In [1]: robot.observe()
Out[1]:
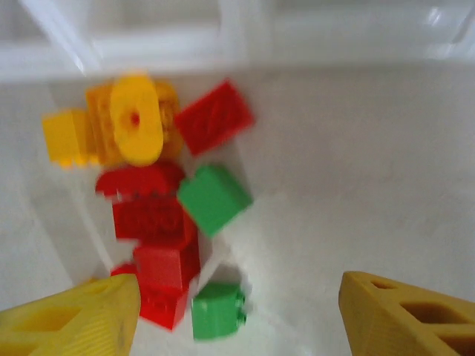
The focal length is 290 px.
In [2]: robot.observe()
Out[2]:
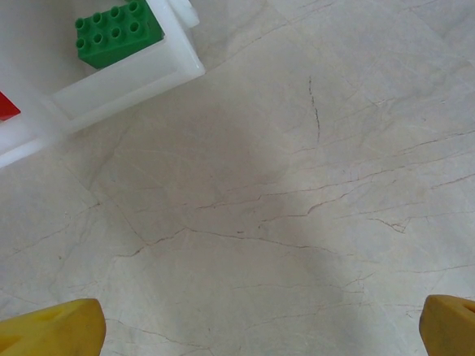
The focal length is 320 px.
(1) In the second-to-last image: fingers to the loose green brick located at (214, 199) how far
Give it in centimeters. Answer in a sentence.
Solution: The loose green brick located at (214, 199) is 10.3 cm away.
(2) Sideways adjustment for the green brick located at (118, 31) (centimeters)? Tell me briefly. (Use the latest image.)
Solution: 10.5 cm to the left, more or less.
